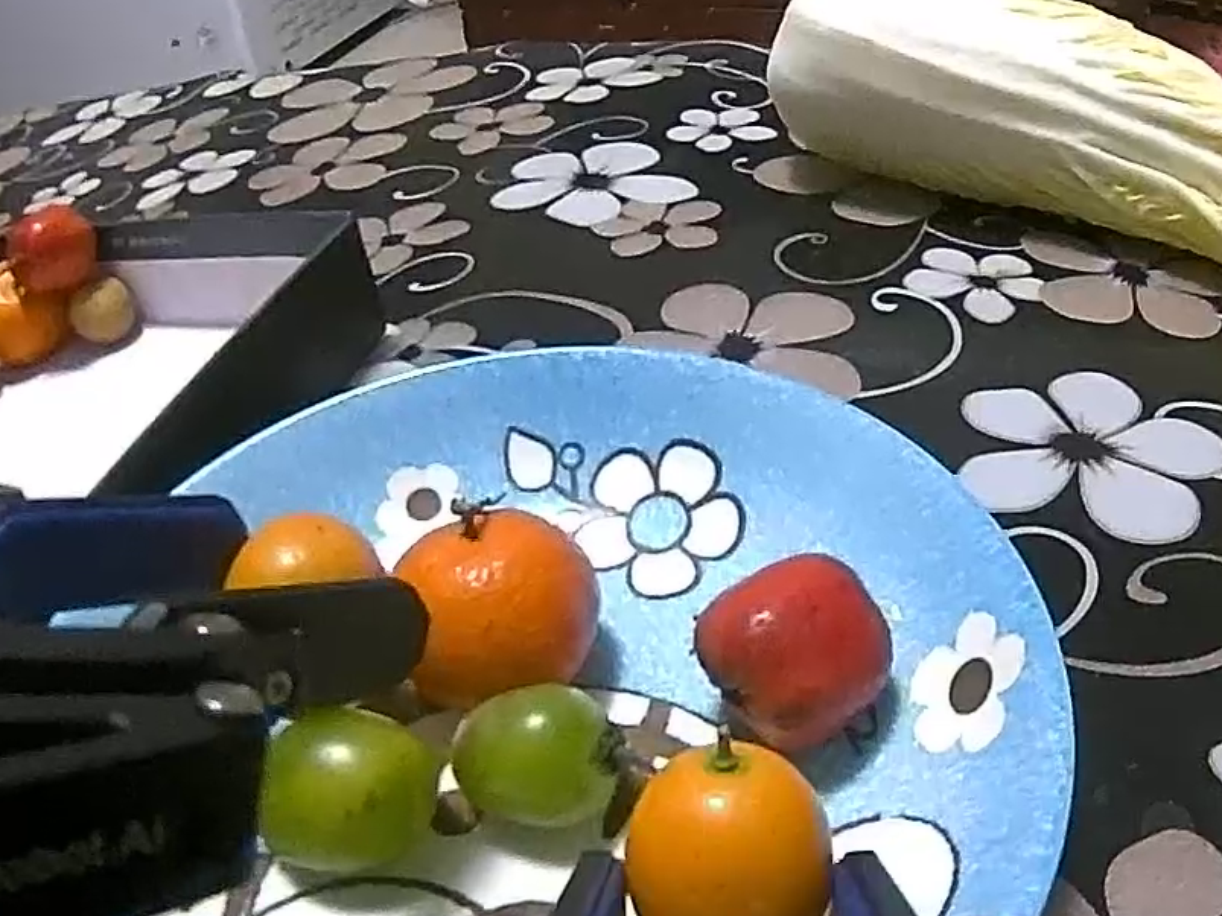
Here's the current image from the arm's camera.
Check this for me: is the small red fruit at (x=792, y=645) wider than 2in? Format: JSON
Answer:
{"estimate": false}
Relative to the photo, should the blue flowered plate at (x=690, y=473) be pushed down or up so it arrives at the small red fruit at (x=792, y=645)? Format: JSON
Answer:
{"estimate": "down"}
